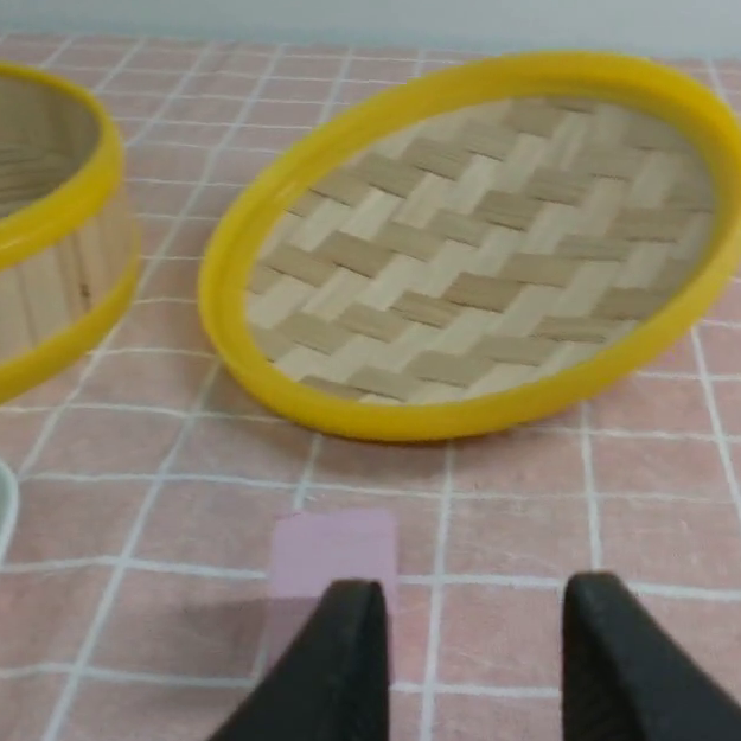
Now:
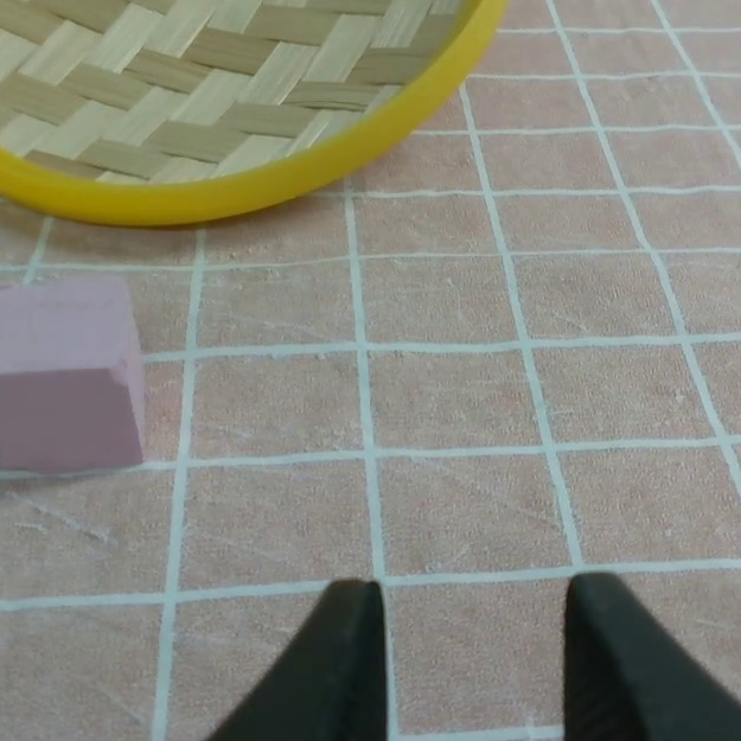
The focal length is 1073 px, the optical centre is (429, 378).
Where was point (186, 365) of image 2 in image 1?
[434, 589]
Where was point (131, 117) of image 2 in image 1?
[392, 348]
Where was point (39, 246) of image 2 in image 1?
[309, 465]
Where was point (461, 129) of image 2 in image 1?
[693, 374]
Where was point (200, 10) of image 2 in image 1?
[459, 257]
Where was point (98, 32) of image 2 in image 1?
[369, 277]
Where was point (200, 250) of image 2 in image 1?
[448, 478]
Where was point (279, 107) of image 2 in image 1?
[525, 339]
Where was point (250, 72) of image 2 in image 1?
[500, 310]
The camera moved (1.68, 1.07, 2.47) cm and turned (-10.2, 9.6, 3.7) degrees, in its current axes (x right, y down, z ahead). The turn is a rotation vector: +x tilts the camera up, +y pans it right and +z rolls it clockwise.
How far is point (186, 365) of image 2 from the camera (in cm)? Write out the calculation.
Match in image 1: (434, 589)
Lens distortion: small
Corrected for the turn = (434, 589) rotated by (10.2, -9.6, -3.7) degrees = (261, 401)
Shift in x = 261 − 186 = 75 px
Pixels from centre = 261 − 429 = -168 px
Depth = (focal length × move right − pixels from centre × move ahead) / shift = (1073 × 1.68 − (-168) × 2.47) / 75 = (1802.64 − (-414.96)) / 75 = 2217.6 / 75 = 29.6 cm
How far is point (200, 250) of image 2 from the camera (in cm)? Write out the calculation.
Match in image 1: (448, 478)
Lens distortion: small
Corrected for the turn = (448, 478) rotated by (10.2, -9.6, -3.7) degrees = (267, 291)
Shift in x = 267 − 200 = 67 px
Pixels from centre = 267 − 429 = -162 px
Depth = (focal length × move right − pixels from centre × move ahead) / shift = (1073 × 1.68 − (-162) × 2.47) / 67 = (1802.64 − (-400.14)) / 67 = 2202.78 / 67 = 32.9 cm
